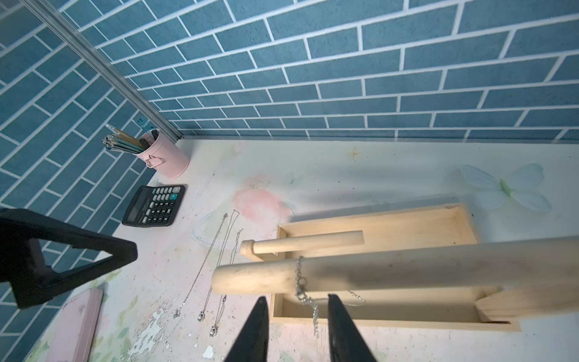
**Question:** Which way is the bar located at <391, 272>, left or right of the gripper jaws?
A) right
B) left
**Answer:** A) right

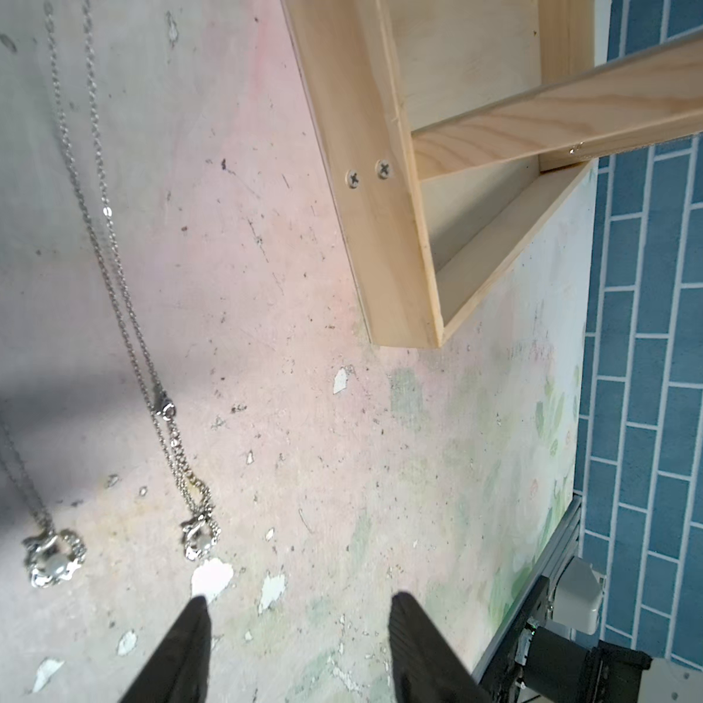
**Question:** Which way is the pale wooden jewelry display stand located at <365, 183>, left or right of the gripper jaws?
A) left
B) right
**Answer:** B) right

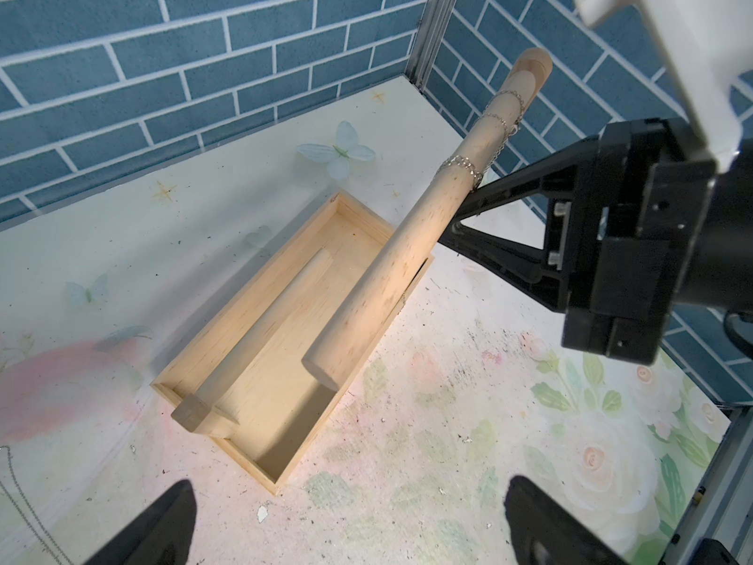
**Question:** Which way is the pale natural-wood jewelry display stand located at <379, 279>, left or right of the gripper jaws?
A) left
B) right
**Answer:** B) right

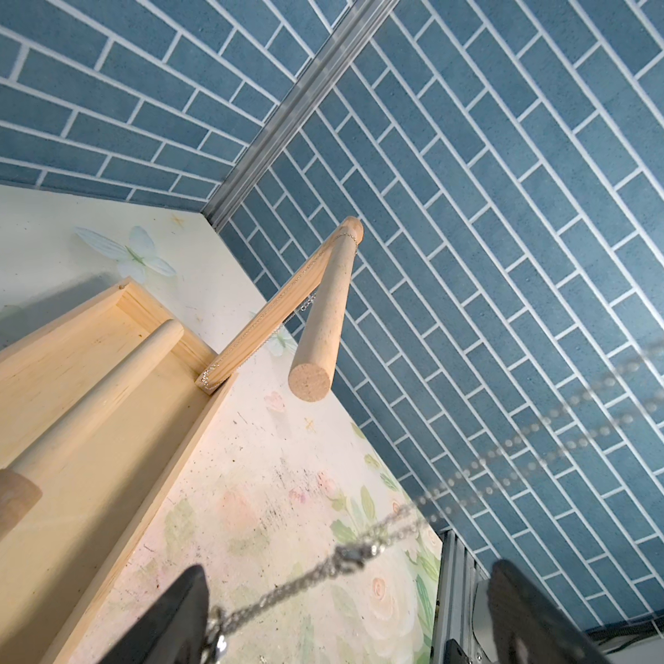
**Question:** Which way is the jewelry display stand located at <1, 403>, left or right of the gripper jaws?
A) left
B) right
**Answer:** A) left

